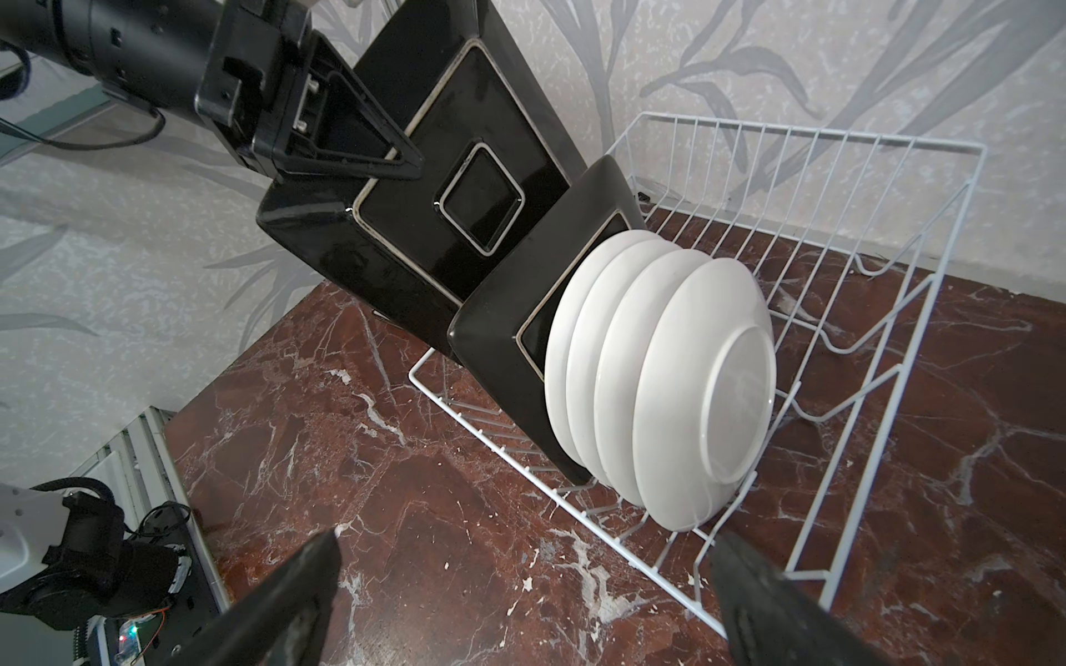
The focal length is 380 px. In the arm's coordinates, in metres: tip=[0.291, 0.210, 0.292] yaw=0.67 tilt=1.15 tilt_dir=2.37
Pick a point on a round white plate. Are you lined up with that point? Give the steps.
Round white plate: pixel (642, 306)
Going straight down, the gripper lands at: (608, 620)
Error right in the picture ≈ 0.060 m
Error up in the picture ≈ 0.153 m
Picture right, in the arm's axes = (cos(yaw), sin(yaw)) = (cos(0.67), sin(0.67)) = (0.784, 0.621)
Picture up, in the arm's axes = (-sin(yaw), cos(yaw)) = (-0.621, 0.784)
Move = error right * picture right + error up * picture up = 0.060 * (0.784, 0.621) + 0.153 * (-0.621, 0.784) = (-0.048, 0.157) m
New position = tip + move = (0.291, 0.210) + (-0.048, 0.157) = (0.243, 0.367) m
Length of the move = sqrt((-0.048)^2 + 0.157^2) = 0.164 m
Lined up (within 0.02 m)? 0.164 >= 0.02, so no
